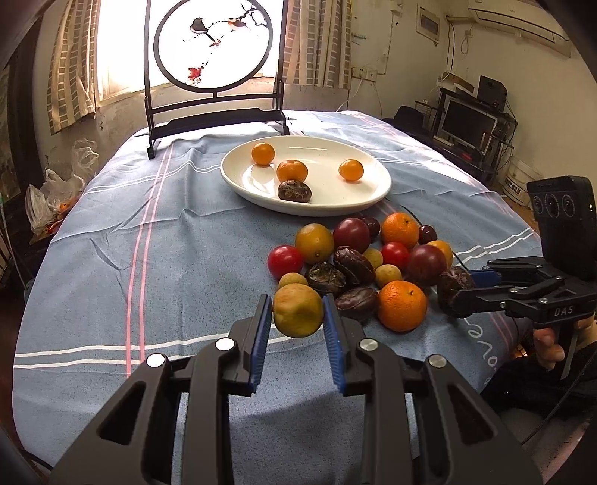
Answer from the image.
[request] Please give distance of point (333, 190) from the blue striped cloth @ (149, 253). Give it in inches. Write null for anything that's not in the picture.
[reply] 10.1 in
